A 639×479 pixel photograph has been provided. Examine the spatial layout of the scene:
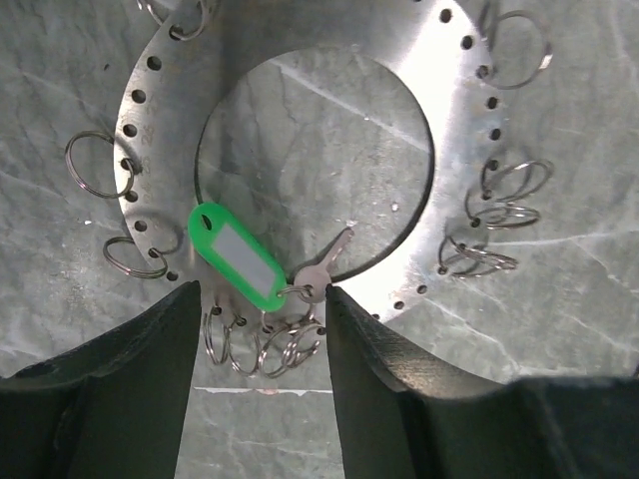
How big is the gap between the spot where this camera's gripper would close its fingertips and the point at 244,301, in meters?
0.028

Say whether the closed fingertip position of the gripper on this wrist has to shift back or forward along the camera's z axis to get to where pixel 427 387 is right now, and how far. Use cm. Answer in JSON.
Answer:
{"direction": "back", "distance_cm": 8.1}

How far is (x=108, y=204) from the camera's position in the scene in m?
0.146

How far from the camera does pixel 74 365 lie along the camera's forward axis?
7.4cm

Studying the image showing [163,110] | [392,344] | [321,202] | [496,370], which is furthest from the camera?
[496,370]

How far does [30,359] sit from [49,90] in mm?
109

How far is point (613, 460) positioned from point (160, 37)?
0.468ft

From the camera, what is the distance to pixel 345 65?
0.470ft

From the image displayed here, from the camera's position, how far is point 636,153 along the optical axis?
0.178 meters

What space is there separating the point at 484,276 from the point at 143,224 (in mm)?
140

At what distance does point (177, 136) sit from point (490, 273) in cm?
13.8

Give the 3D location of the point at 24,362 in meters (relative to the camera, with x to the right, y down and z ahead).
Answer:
(-0.121, 0.051, 0.166)

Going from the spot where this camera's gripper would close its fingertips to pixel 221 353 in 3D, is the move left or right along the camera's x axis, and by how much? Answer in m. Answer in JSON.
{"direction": "left", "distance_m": 0.022}

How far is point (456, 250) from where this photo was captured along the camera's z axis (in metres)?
0.181

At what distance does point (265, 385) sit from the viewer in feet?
0.630

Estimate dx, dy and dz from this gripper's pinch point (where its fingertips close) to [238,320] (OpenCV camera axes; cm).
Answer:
(-1.4, 1.5, 2.8)

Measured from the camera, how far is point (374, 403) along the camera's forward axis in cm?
7.2

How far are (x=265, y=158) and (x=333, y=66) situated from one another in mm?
38

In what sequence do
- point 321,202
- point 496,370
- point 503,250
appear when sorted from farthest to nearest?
point 496,370
point 503,250
point 321,202

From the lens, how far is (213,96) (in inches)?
5.46

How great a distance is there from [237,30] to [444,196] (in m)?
0.095

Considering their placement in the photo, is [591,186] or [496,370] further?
[496,370]

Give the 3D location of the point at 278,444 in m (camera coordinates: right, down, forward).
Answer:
(-0.020, 0.101, 0.209)

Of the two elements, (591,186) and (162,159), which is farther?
(591,186)

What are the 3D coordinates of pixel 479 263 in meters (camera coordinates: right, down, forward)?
(0.066, 0.010, 0.186)

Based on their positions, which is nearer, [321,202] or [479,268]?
[321,202]

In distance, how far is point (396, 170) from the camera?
162 millimetres
